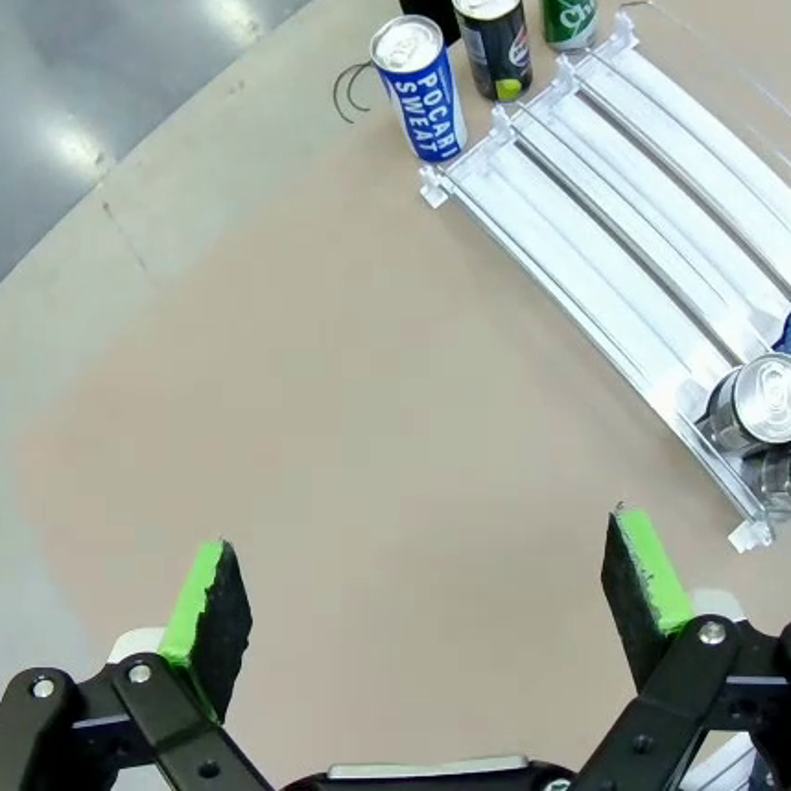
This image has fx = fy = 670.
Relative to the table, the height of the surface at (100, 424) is 0.00 m.
